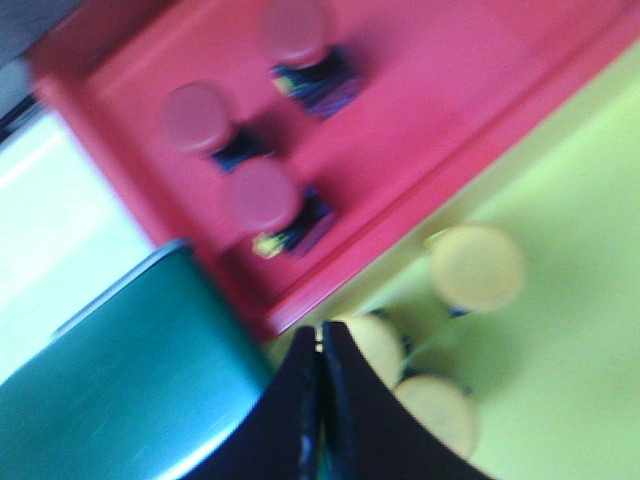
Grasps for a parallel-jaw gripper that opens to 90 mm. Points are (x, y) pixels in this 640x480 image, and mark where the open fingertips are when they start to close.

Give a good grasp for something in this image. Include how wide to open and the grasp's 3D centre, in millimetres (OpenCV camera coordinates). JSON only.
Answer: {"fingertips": [[183, 179], [254, 96]], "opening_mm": 59, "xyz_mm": [-54, -49, 269]}

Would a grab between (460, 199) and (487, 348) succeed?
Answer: Yes

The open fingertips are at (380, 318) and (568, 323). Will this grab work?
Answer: No

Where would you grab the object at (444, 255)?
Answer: [[426, 222], [512, 325]]

